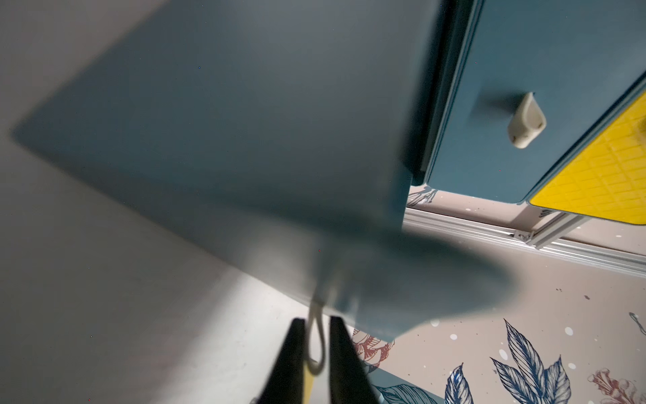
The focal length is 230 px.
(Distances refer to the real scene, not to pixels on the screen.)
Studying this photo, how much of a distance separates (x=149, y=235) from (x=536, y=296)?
33.31 inches

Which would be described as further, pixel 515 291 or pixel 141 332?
pixel 515 291

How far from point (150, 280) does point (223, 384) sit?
7.5 centimetres

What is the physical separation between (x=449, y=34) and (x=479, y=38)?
0.01 meters

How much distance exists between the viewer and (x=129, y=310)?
6.2 centimetres

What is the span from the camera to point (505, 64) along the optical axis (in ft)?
0.36

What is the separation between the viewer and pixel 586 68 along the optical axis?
4.01 inches

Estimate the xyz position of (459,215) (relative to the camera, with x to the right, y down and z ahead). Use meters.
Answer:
(0.455, 0.055, 0.735)

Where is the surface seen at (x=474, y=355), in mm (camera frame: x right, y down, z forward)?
(391, 371, 567)

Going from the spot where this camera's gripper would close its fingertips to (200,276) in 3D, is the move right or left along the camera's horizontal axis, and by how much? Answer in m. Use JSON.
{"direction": "left", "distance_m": 0.044}

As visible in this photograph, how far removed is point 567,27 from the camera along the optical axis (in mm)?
93

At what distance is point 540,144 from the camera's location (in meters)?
0.14

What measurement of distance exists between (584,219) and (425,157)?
1.834ft

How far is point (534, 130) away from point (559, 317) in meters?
0.73

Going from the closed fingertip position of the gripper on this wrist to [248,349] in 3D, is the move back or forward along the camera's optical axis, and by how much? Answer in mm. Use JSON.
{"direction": "forward", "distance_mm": 28}

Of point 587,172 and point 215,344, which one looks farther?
point 587,172

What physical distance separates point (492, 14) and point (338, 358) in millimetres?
142

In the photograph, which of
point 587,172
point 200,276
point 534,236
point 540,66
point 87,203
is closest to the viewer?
point 87,203

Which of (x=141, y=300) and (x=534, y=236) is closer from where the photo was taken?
(x=141, y=300)

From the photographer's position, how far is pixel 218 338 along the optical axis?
3.89 inches

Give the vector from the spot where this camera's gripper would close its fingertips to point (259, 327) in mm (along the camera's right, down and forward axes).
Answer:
(-34, 19, 35)

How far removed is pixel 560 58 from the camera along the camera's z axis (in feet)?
0.34

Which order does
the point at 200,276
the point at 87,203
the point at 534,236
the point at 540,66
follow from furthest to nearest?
1. the point at 534,236
2. the point at 540,66
3. the point at 200,276
4. the point at 87,203

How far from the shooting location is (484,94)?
126 millimetres

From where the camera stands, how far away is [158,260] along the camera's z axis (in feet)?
0.22

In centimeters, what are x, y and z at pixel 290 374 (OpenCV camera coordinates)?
(-0.8, 4.7, 6.4)

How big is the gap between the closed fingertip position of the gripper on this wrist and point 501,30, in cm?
14.6
